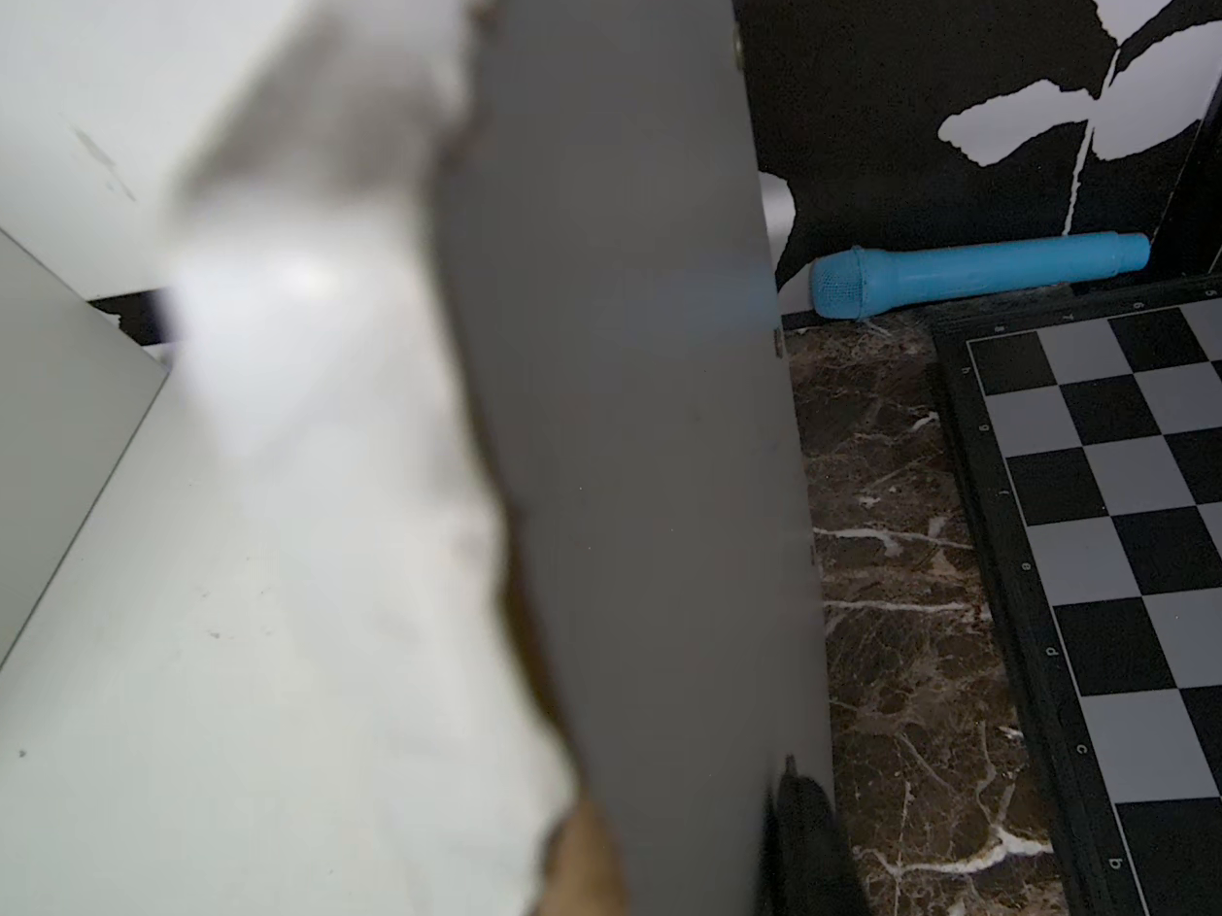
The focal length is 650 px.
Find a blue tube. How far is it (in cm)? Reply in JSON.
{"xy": [861, 281], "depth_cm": 45.7}
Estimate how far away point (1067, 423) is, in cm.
36.1
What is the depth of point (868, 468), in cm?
41.9
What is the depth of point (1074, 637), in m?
0.305
